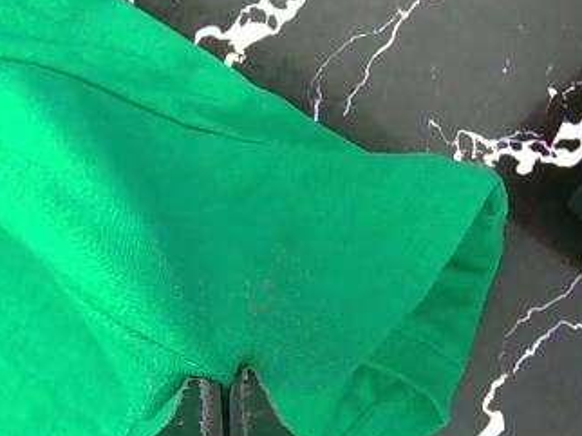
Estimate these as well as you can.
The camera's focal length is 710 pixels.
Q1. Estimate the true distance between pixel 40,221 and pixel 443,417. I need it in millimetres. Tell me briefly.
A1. approx 172 mm

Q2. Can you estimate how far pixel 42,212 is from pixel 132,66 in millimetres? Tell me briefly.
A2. That's roughly 80 mm.

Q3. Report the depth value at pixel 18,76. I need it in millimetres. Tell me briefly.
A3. It's 250 mm away.

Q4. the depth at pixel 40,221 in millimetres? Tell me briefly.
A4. 220 mm from the camera.

